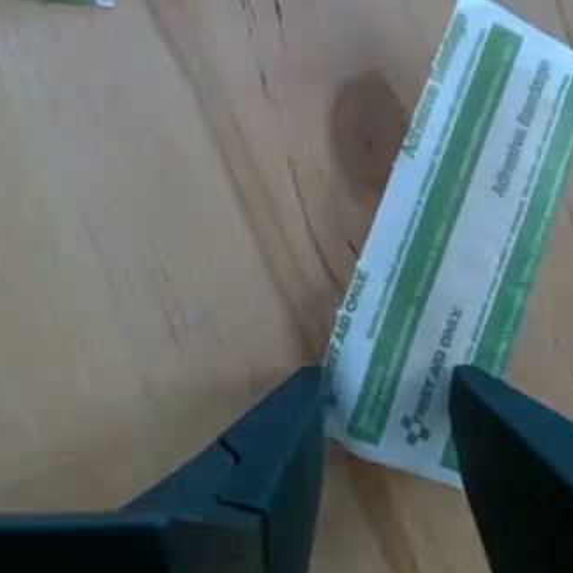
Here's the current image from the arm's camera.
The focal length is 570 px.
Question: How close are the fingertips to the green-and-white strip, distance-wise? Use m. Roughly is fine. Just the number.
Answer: 0.03

